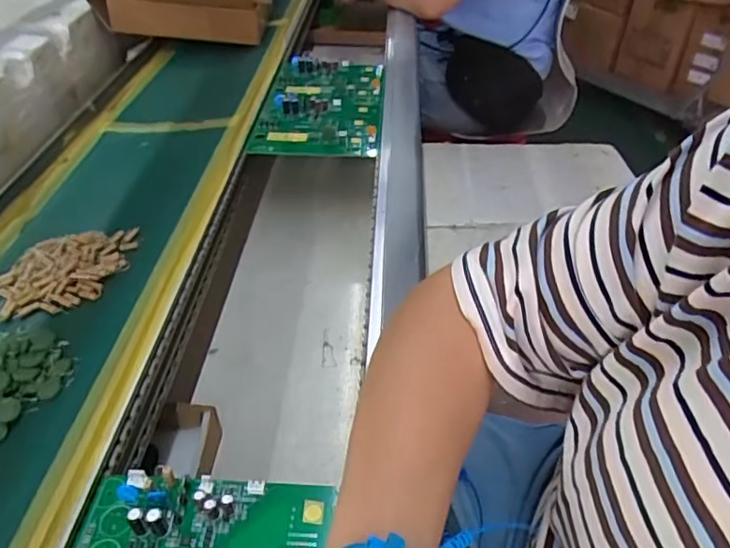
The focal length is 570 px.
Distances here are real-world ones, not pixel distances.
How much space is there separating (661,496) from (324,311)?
423mm

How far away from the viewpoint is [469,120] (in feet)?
4.210

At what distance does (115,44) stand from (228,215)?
480 mm

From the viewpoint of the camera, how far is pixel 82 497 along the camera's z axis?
1.134 ft

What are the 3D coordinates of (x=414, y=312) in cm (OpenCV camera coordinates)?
(3.2, 2.5, 36.3)

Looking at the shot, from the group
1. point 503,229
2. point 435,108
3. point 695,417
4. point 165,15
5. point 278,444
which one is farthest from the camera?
point 435,108

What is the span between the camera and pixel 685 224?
251mm

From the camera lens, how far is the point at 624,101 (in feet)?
7.491

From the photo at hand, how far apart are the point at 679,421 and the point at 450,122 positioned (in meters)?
1.109

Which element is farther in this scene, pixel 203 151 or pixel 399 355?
pixel 203 151

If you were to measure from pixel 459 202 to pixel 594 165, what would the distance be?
0.332 meters

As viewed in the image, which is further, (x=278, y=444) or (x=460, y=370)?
(x=278, y=444)

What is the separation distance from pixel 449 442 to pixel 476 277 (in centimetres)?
9.8

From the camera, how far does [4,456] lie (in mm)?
361

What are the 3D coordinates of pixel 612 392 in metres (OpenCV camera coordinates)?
(0.129, 0.062, 0.294)

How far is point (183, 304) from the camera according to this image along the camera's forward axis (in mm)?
488

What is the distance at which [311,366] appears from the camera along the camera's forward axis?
55.8 cm

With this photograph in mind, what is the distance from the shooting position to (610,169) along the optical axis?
110.8 centimetres

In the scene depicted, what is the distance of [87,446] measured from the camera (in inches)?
14.37

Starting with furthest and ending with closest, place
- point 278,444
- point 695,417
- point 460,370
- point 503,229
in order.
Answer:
point 503,229 > point 278,444 > point 460,370 > point 695,417

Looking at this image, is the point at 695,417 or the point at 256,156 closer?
the point at 695,417

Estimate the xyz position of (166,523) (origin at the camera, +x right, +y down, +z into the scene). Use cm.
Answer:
(-11.8, 14.7, 33.6)

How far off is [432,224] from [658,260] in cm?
67.7
